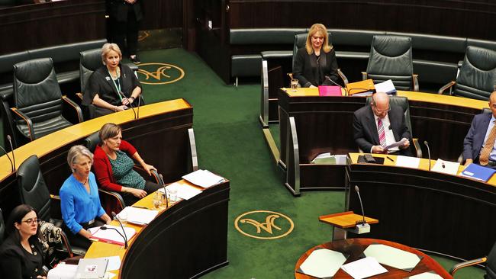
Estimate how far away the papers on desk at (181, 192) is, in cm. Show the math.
Opposite edges: (166, 192), (201, 191)
True size across the view ≈ 28.8 cm
Apparent size = √((201 − 166)² + (192 − 191)²) = 35 px
Focal length ≈ 1520 px
Distance = focal length × true size / apparent size = 1520 × 28.8 / 35 = 1250.7 cm
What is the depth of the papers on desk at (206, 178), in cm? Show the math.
Opposite edges: (181, 177), (225, 180)
True size across the view ≈ 36.7 cm
Apparent size = √((225 − 181)² + (180 − 177)²) = 44 px
Distance = focal length × true size / apparent size = 1520 × 36.7 / 44 = 1267.8 cm
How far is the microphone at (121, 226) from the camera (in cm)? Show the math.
Opposite edges: (113, 212), (127, 246)
True size across the view ≈ 25.9 cm
Apparent size = √((127 − 113)² + (246 − 212)²) = 37 px
Distance = focal length × true size / apparent size = 1520 × 25.9 / 37 = 1064.0 cm
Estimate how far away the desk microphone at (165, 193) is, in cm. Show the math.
Opposite edges: (160, 173), (168, 207)
True size across the view ≈ 27.1 cm
Apparent size = √((168 − 160)² + (207 − 173)²) = 35 px
Distance = focal length × true size / apparent size = 1520 × 27.1 / 35 = 1176.9 cm
